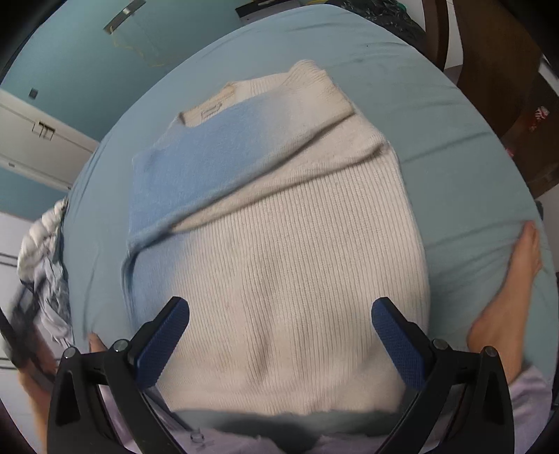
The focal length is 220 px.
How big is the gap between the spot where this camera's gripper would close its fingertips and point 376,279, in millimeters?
174

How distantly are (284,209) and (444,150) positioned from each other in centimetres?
28.5

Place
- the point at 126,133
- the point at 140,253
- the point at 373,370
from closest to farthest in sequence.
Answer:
1. the point at 373,370
2. the point at 140,253
3. the point at 126,133

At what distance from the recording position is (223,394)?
0.30 m

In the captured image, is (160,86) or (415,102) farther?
(160,86)

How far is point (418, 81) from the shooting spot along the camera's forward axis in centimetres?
28.6

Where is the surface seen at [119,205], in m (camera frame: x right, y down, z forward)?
(-0.475, -0.094, 0.502)

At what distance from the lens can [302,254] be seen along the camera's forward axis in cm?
29.5

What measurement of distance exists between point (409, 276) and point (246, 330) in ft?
0.81

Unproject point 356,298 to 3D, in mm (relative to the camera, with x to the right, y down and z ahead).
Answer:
(99, 79, 258)

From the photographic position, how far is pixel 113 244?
18.63 inches

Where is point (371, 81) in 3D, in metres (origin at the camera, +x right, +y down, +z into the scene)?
(0.186, -0.313, 0.320)

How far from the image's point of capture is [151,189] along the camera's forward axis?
0.45m

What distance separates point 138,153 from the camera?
20.52 inches

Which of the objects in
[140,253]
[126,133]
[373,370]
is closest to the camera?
[373,370]

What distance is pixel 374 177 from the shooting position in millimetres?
277

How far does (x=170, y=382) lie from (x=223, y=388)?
5.64 inches

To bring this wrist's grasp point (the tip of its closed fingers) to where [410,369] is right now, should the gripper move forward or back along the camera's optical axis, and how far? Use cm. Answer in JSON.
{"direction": "back", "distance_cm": 6.3}

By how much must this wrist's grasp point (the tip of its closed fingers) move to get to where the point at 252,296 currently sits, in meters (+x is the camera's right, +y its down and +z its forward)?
(-0.042, 0.052, 0.183)

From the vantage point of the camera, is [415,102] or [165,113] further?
[165,113]

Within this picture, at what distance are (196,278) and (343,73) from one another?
50.5 centimetres

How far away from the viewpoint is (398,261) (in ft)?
0.80

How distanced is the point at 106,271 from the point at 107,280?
0.03 meters

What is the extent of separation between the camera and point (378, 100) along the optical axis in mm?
307

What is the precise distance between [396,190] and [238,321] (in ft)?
0.99

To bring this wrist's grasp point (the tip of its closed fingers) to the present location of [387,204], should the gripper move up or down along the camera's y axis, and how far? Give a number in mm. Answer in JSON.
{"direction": "up", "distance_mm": 82}

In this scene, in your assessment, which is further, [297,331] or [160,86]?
[160,86]
